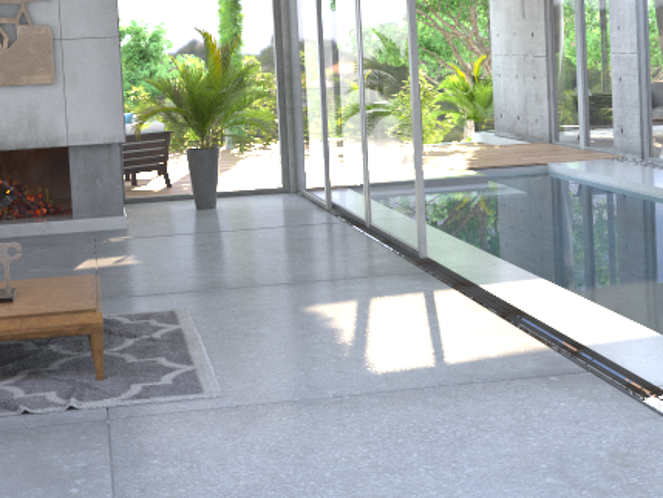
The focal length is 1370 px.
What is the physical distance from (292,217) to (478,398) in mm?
6744

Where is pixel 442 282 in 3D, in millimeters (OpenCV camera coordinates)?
(712, 209, 8805)

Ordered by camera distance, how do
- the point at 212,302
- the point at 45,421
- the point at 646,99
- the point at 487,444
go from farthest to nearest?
1. the point at 646,99
2. the point at 212,302
3. the point at 45,421
4. the point at 487,444

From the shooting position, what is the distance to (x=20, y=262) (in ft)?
34.8

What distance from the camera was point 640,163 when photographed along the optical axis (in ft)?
51.7

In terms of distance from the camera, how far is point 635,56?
15.9m

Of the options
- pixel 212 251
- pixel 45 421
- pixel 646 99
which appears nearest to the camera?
pixel 45 421

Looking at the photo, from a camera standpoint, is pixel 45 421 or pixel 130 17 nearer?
pixel 45 421

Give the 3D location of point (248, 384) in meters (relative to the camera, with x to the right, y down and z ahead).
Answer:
(-0.38, 0.62, 6.36)

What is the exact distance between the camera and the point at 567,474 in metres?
4.83

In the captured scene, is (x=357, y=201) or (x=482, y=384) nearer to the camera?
(x=482, y=384)

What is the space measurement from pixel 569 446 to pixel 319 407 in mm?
1195

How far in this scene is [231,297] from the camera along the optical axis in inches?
338

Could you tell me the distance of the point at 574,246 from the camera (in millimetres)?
10309

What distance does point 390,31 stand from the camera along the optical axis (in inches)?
398

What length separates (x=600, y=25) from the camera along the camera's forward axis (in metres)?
17.1

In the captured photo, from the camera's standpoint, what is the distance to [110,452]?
214 inches

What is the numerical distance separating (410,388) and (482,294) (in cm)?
218

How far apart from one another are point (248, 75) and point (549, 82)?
6103 mm

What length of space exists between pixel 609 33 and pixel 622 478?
497 inches

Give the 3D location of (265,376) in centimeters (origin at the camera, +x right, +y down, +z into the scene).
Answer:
(-31, 59, 649)

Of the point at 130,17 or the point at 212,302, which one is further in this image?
the point at 130,17

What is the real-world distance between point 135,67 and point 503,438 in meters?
9.72
